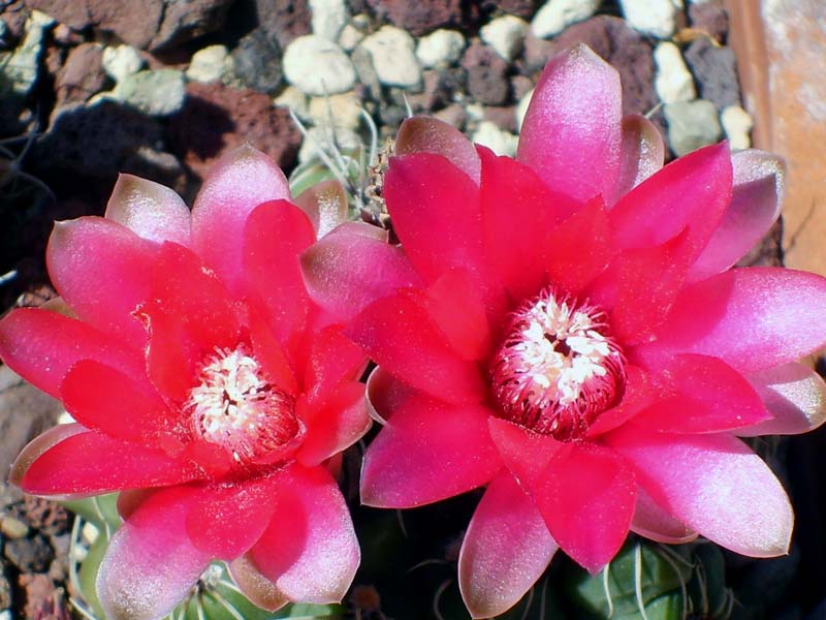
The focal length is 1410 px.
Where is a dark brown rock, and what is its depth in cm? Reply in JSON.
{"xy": [230, 126], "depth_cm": 18.0}
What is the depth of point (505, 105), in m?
0.19
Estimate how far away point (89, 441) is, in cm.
11.6
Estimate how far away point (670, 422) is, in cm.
11.3
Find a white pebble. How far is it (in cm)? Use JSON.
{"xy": [318, 66], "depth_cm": 18.3}
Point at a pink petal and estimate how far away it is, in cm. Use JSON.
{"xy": [711, 487], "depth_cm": 11.2}
